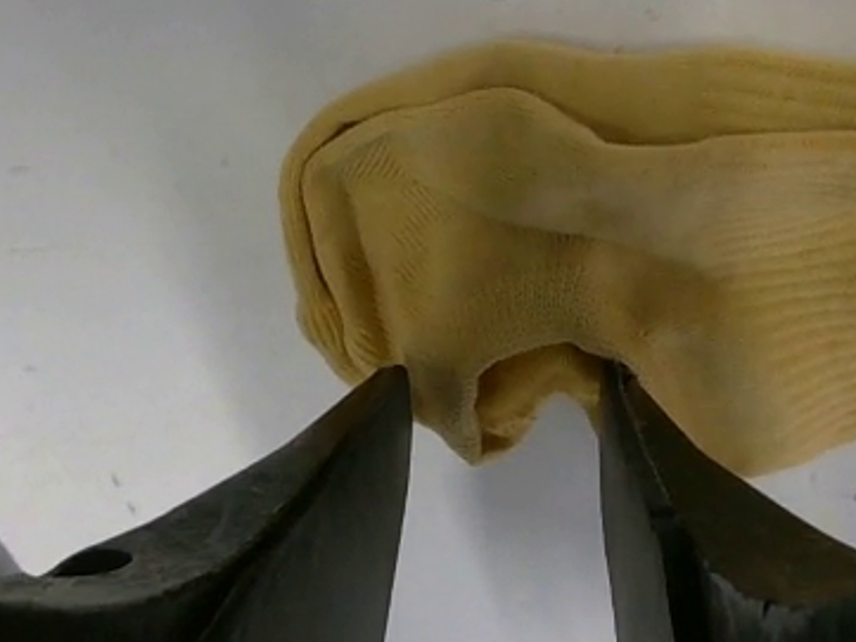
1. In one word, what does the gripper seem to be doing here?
Grasping
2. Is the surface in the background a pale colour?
Yes, it's whitish.
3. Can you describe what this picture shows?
Two dark gripper fingers are positioned at the edge of a mustard-yellow, sock-like knit item lying on a white surface.
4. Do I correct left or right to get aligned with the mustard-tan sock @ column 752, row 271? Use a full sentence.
The mustard-tan sock @ column 752, row 271 is positioned to the gripper's right.
